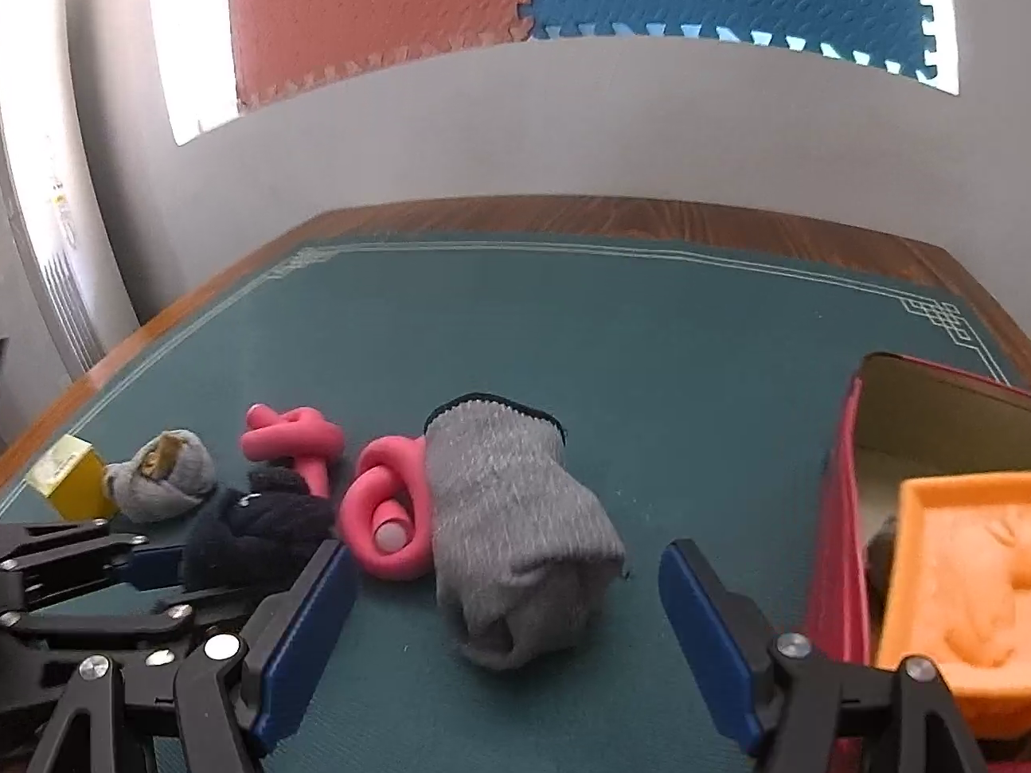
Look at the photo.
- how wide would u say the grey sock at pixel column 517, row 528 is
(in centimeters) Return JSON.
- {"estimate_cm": 5.3}
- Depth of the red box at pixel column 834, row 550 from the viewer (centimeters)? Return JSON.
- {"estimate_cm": 12.7}
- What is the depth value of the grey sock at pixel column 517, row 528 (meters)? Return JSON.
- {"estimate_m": 0.134}
